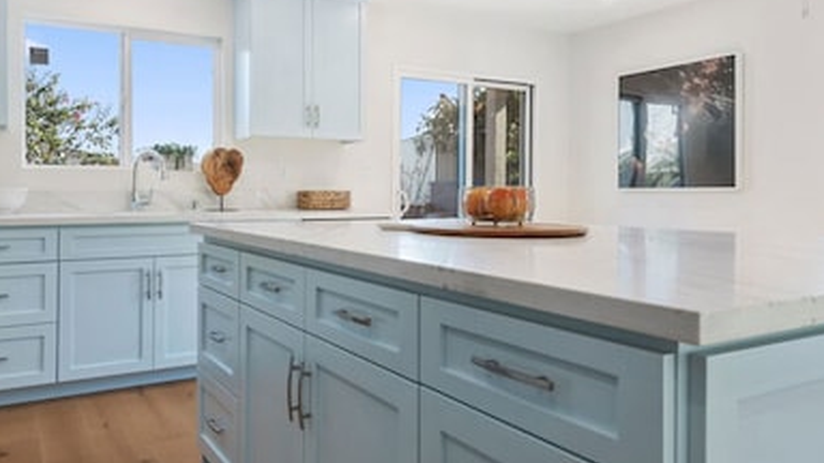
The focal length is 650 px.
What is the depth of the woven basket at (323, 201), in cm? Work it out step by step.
Edges: (295, 200), (351, 200)
Actual span ≈ 39.1 cm
Span in the image = 351 - 295 = 56 px
Distance from the camera = focal length · actual span / span in the image = 650 · 39.1 / 56 = 453.8 cm
